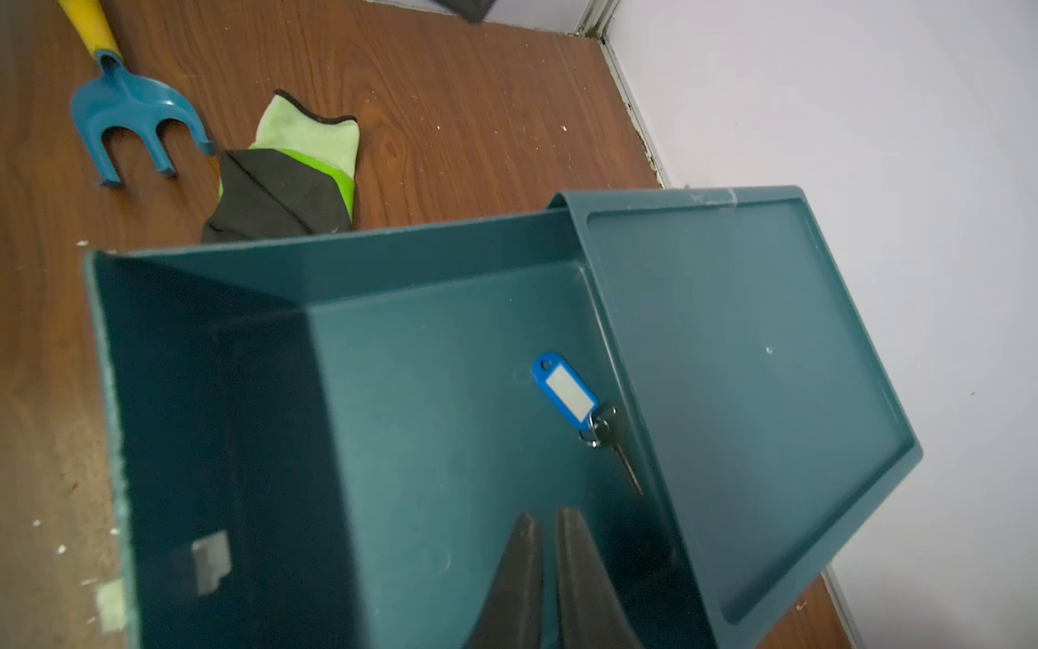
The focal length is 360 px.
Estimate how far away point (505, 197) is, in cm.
46.7
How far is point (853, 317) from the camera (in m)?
0.271
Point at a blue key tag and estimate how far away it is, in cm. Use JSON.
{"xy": [571, 395], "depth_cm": 20.3}
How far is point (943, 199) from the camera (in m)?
0.321
